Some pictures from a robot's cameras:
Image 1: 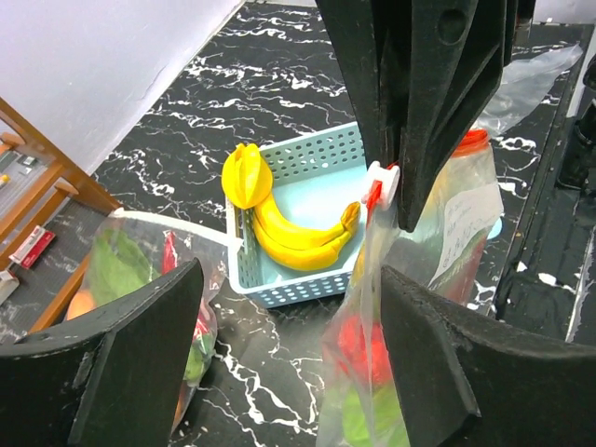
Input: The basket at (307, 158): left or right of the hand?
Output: Right.
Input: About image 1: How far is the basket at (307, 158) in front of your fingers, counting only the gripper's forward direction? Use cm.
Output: Roughly 33.3 centimetres.
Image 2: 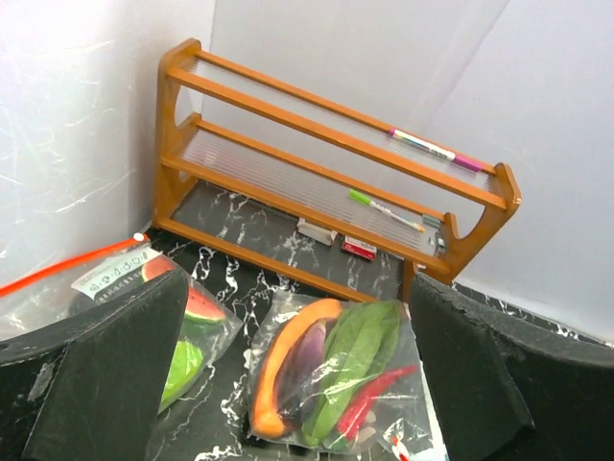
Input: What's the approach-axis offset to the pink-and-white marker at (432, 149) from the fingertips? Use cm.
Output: Roughly 35.2 centimetres.
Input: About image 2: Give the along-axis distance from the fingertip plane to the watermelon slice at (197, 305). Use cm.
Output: Roughly 17.5 centimetres.
